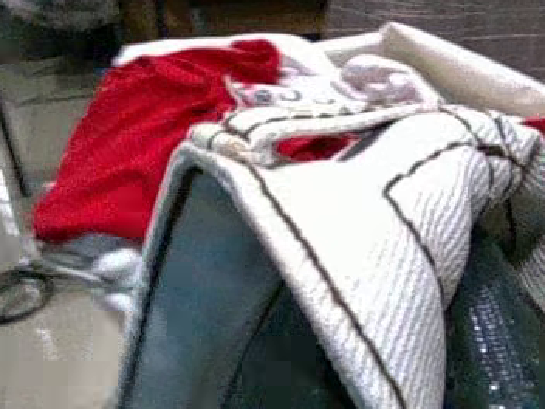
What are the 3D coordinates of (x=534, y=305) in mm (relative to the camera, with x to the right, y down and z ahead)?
(29, 11, 67)

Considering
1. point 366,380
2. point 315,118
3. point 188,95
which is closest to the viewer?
point 366,380

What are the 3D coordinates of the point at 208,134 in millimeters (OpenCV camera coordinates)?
(-11, -12, 105)

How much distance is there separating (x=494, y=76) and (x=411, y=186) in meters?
0.49

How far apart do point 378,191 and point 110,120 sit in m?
0.43

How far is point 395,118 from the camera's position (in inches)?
3.31

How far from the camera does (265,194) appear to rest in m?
0.07

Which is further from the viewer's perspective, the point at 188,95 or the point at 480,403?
the point at 188,95

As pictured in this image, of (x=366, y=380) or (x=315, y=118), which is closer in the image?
(x=366, y=380)

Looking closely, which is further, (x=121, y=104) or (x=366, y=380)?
(x=121, y=104)

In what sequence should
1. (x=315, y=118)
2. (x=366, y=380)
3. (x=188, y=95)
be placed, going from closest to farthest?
1. (x=366, y=380)
2. (x=315, y=118)
3. (x=188, y=95)

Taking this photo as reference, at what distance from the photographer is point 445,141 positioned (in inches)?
2.96

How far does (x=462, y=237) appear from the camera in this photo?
2.59 inches

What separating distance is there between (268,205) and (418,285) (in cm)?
1.7

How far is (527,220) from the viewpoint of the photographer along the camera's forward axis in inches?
3.62

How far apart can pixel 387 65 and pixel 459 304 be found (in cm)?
46.4

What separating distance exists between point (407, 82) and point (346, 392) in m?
0.46

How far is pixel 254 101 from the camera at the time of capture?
1.601 ft

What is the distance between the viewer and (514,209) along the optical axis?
0.295 feet

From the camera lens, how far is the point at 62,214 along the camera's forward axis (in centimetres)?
41.1

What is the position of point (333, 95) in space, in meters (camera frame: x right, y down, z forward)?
(0.053, -0.094, 0.526)

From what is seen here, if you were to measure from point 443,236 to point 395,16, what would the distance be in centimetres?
73.7

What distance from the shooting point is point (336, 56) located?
56.7 cm
